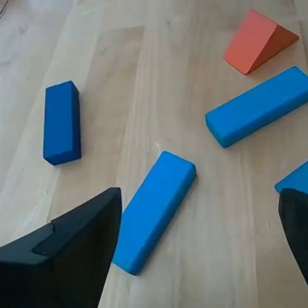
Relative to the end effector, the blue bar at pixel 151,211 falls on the left.
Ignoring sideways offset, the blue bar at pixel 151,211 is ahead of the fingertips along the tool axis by 0.050 m.
